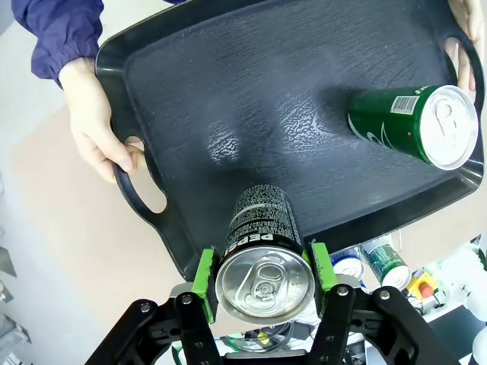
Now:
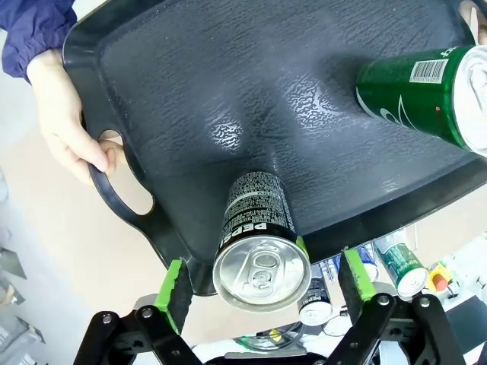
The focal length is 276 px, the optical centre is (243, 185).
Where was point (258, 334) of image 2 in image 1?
[246, 335]
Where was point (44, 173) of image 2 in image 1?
[51, 166]
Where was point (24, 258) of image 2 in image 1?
[16, 255]
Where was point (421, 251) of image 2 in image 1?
[407, 255]
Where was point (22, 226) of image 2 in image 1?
[16, 223]
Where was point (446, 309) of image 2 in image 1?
[432, 318]
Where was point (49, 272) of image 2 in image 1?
[40, 271]
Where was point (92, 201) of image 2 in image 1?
[96, 195]
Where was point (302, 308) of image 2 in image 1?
hidden
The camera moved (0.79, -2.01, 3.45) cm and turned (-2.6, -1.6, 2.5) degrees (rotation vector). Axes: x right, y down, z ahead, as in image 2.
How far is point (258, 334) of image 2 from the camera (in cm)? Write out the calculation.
Match in image 1: (246, 335)
Lens distortion: too large to triangulate
Depth: about 72.7 cm
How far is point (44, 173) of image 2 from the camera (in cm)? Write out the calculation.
Match in image 1: (51, 166)
Lens distortion: too large to triangulate
Depth: about 44.8 cm
